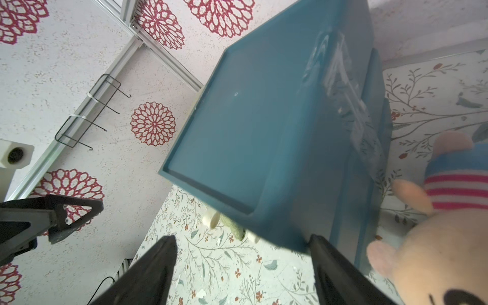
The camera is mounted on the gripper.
> sideways offset the plush toy at x=436, y=269 vs gripper
Use millimeters. Answer in a sentence.
Taken left-right from the claw, the plush toy at x=436, y=269 is located 145 millimetres to the right.
> How far away along the pointing direction is the plush toy at x=436, y=269 from the gripper fingertips? Use millimeters. Answer in a sentence.
The remaining forward travel before the fingers are even with the plush toy at x=436, y=269 is 15 millimetres.
